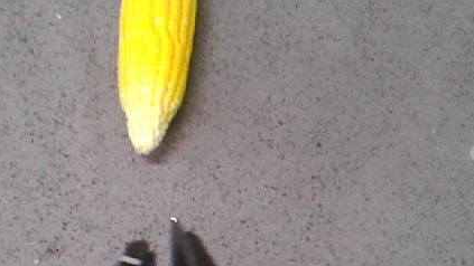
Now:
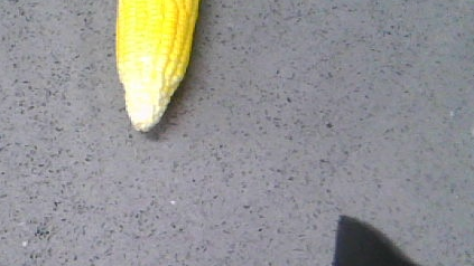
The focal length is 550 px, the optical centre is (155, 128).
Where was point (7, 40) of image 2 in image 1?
[17, 77]
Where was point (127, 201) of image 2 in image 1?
[131, 220]
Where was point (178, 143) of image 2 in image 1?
[178, 165]
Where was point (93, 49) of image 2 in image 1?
[97, 82]
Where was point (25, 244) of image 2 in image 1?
[36, 261]
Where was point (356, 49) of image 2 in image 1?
[342, 75]
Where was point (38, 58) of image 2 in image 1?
[46, 92]
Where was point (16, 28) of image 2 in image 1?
[25, 65]
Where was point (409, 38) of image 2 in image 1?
[391, 63]
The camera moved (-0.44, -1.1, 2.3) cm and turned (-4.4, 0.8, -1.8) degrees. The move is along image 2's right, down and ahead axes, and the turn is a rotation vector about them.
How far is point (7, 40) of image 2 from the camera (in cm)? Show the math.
Match in image 1: (17, 77)
Lens distortion: small
Corrected for the turn = (17, 77) rotated by (4.4, -0.8, 1.8) degrees = (10, 29)
Disparity in y = 29 - 40 = -11 px
Pixels from centre = 29 - 128 = -99 px
Depth = (focal length × move down - pixels from centre × move ahead) / disparity = (550 × (-1.1) - (-99) × 2.3) / (-11) = (-605 - (-227.7)) / (-11) = -377.3 / (-11) = 34.3 cm
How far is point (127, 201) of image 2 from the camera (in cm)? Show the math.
Match in image 1: (131, 220)
Lens distortion: small
Corrected for the turn = (131, 220) rotated by (4.4, -0.8, 1.8) degrees = (121, 176)
Disparity in y = 176 - 201 = -25 px
Pixels from centre = 176 - 128 = 48 px
Depth = (focal length × move down - pixels from centre × move ahead) / disparity = (550 × (-1.1) - 48 × 2.3) / (-25) = (-605 - 110.4) / (-25) = -715.4 / (-25) = 28.6 cm
